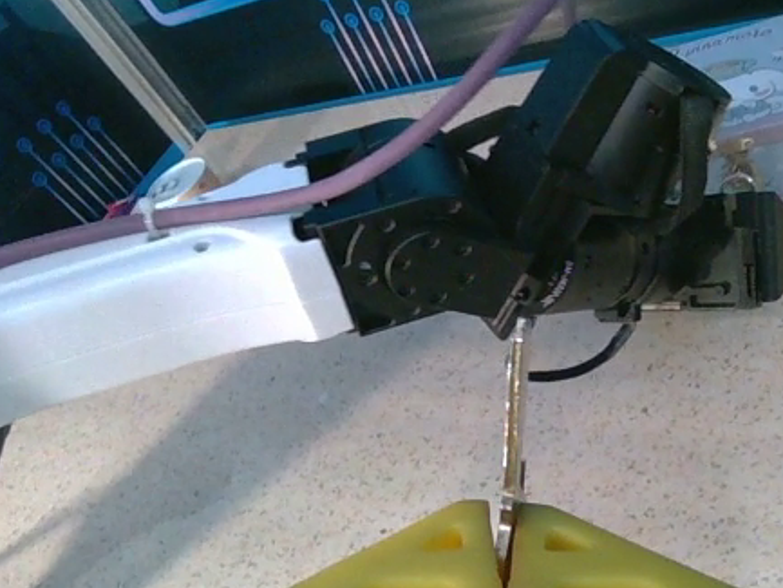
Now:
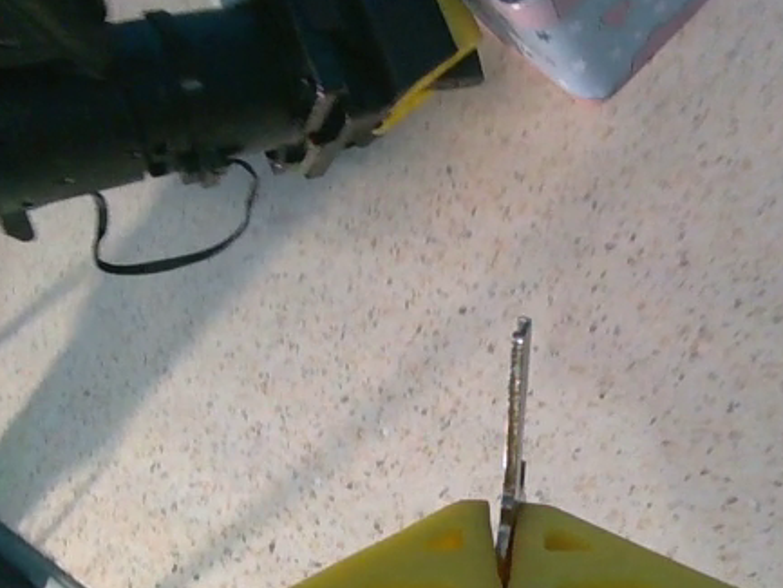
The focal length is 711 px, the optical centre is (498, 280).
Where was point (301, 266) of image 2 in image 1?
[263, 505]
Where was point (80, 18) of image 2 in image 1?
moved
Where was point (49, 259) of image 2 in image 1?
[33, 506]
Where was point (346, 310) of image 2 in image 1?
[296, 535]
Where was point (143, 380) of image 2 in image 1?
out of view
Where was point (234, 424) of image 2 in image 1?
out of view
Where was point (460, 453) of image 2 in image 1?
out of view
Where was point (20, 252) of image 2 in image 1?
[4, 500]
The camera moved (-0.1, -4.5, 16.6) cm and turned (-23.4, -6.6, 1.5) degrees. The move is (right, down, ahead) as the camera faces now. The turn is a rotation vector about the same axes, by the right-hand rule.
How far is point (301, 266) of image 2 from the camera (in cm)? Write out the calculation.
Same point in image 1: (263, 505)
Lens distortion: small
Without the rotation = (263, 505) rotated by (23.4, 6.6, -1.5) degrees = (361, 209)
Parallax in x = 361 - 301 = 60 px
Pixels from centre = 361 - 498 = -137 px
Depth = (focal length × move right - pixels from centre × move ahead) / parallax = (711 × (-0.1) - (-137) × 16.6) / 60 = (-71.1 - (-2274.2)) / 60 = 2203.1 / 60 = 36.7 cm
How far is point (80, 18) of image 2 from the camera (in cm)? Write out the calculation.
Same point in image 1: it moved, so can't triangulate
Depth ≈ 20.3 cm
